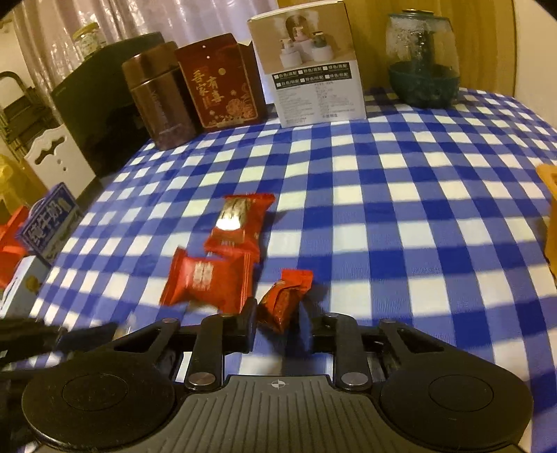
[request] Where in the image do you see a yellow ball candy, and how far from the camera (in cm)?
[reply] I can't spot any yellow ball candy.
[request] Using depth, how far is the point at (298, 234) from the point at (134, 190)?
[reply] Roughly 28.7 cm.
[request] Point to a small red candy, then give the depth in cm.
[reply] (283, 298), 14.3 cm
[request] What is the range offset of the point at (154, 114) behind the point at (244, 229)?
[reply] Roughly 17.7 cm.
